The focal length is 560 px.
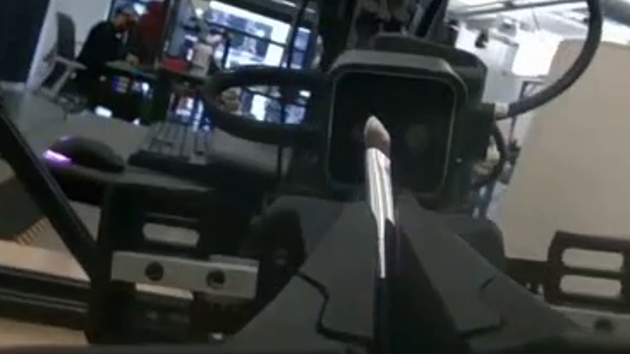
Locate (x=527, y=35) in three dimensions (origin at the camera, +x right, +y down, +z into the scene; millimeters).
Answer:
(1852, -1231, 4702)

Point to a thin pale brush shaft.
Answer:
(376, 193)

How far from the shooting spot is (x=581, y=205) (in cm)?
54.0

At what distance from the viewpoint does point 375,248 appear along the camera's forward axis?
0.279 ft

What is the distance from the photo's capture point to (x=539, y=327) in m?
0.063

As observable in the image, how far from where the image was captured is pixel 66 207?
21.79 inches

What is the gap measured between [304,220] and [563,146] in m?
0.459

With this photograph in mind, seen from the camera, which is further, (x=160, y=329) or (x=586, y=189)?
(x=586, y=189)

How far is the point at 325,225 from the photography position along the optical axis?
0.532 feet

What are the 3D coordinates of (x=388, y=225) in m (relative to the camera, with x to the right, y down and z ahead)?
(0.013, 0.008, 0.095)

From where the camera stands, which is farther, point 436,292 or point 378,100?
point 378,100

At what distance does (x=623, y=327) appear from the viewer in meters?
0.175

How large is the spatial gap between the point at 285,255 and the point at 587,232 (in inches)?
18.25

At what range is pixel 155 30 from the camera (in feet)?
14.316

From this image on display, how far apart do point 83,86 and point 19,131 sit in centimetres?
390.1

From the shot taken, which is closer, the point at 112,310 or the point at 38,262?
the point at 112,310

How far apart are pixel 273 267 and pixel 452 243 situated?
9.1cm

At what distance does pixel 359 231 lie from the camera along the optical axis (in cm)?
9.1
